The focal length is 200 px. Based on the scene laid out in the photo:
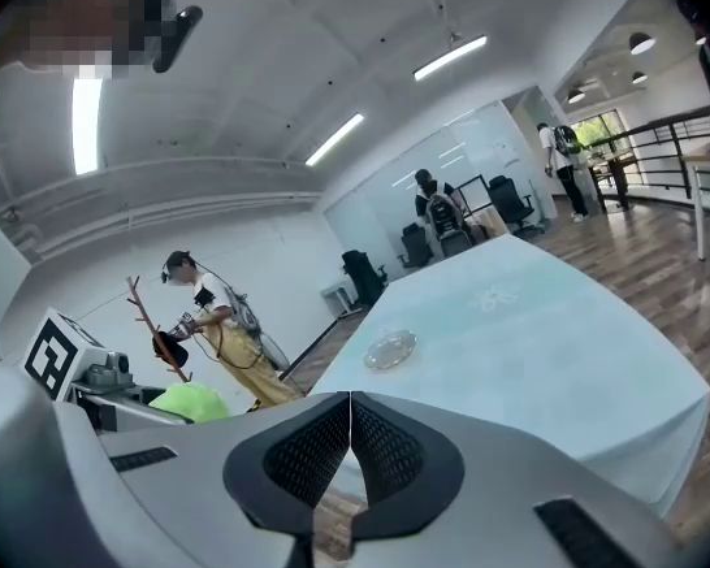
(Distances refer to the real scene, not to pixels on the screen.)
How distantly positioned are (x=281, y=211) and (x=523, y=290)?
14.056 ft

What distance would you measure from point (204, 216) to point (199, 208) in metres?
0.509

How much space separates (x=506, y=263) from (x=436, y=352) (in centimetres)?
48.3

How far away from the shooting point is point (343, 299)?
4.018 m

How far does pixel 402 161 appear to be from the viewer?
3.556 meters

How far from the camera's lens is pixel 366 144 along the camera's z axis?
369.1 centimetres

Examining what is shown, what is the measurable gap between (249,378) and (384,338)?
121.5cm

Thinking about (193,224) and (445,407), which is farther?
(193,224)

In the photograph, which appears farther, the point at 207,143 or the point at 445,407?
the point at 207,143

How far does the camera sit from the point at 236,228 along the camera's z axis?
3.021 m

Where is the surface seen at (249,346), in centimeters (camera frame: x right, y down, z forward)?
(-76.1, 44.3, 127.1)

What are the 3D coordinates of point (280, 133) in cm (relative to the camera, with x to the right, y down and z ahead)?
(-132.8, -269.7, 291.2)

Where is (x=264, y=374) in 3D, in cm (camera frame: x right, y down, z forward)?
(-66.5, 66.3, 128.4)

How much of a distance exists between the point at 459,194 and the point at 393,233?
167.4cm

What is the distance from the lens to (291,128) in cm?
292.7

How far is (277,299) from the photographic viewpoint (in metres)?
3.217

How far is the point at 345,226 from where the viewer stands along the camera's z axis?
14.892ft

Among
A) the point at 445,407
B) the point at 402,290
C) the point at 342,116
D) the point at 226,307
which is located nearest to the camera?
the point at 445,407

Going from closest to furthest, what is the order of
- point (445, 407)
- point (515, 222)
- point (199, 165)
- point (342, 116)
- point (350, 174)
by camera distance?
point (445, 407) → point (199, 165) → point (515, 222) → point (342, 116) → point (350, 174)

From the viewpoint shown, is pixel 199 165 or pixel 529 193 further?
pixel 529 193

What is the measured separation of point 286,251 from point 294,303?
103.7 centimetres

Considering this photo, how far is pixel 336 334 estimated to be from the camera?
11.297 ft

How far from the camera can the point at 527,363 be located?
25.0cm
